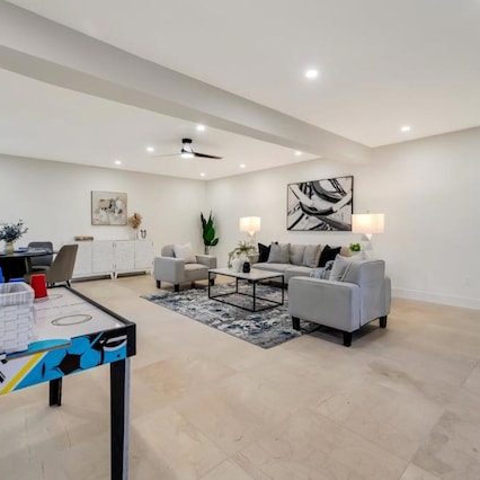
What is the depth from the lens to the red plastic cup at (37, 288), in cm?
175.7
